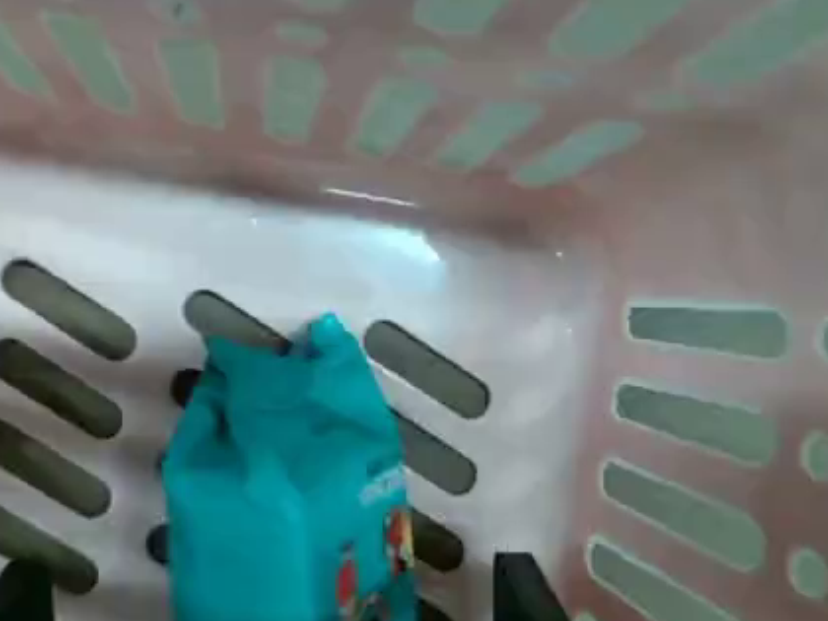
Prompt: how far r the fingers from the slim teal snack at [278, 578]
[mm]
Response: 30

